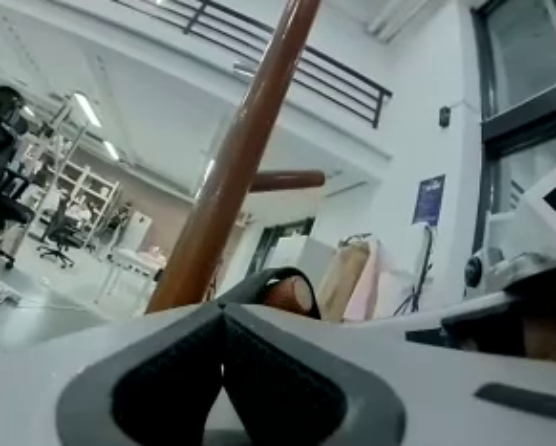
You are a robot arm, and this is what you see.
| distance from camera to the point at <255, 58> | 10 ft |
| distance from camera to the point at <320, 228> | 14 ft |
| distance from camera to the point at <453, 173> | 8 ft |
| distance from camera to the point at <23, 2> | 6 ft |
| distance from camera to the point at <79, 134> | 9 ft |
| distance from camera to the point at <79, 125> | 9 ft |
